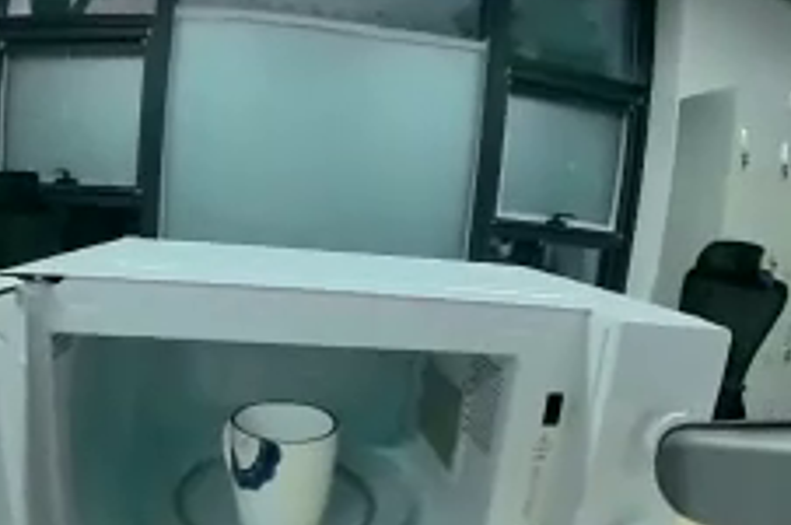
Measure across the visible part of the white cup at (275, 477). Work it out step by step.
Actual span ≈ 7.3 cm
Endpoints: (229, 477), (334, 477)
Span in pixels = 334 − 229 = 105 px
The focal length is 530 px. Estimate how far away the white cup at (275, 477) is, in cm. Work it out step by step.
Depth = focal length × actual span / span in pixels = 530 × 7.3 / 105 = 36.8 cm
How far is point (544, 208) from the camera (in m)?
2.62
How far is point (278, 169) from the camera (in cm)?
249.3
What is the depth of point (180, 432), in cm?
54.4
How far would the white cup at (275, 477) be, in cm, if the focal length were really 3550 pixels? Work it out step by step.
Depth = focal length × actual span / span in pixels = 3550 × 7.3 / 105 = 246.8 cm
